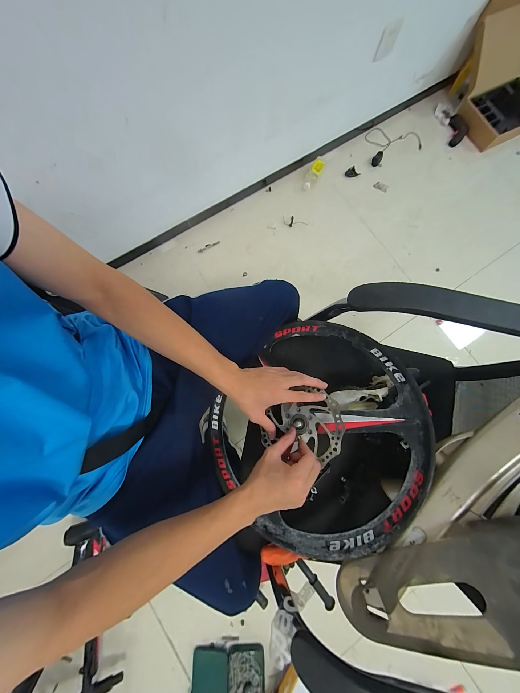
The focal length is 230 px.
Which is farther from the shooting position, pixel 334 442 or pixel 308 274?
pixel 308 274

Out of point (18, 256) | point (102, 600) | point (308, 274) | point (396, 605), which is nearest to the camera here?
point (18, 256)

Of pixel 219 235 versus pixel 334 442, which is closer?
pixel 334 442

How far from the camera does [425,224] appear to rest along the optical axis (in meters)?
1.089

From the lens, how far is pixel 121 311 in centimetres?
30.8

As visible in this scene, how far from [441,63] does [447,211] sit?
2.267 ft

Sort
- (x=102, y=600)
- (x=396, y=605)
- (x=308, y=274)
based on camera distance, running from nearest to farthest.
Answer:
(x=102, y=600)
(x=396, y=605)
(x=308, y=274)

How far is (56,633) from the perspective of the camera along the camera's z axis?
216mm

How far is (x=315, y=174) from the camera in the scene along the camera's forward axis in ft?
3.552

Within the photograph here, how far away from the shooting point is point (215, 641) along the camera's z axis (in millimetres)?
792

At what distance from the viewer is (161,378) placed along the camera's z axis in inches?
17.21

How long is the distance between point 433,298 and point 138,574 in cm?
51.8

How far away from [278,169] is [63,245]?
114.1 centimetres

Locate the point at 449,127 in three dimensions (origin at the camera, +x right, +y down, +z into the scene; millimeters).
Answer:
(1008, -1166, 1201)

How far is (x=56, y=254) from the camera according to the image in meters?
0.240

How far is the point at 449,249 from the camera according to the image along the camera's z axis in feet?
3.547

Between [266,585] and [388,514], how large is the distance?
2.466ft

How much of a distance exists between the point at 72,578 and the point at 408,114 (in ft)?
6.644

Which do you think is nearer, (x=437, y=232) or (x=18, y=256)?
(x=18, y=256)

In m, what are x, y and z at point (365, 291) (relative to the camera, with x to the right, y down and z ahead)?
(0.171, -0.089, 0.366)

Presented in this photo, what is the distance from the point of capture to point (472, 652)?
28.8cm

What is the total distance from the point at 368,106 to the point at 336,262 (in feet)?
2.504

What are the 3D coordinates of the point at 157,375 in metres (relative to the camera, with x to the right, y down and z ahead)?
(-0.199, 0.056, 0.435)
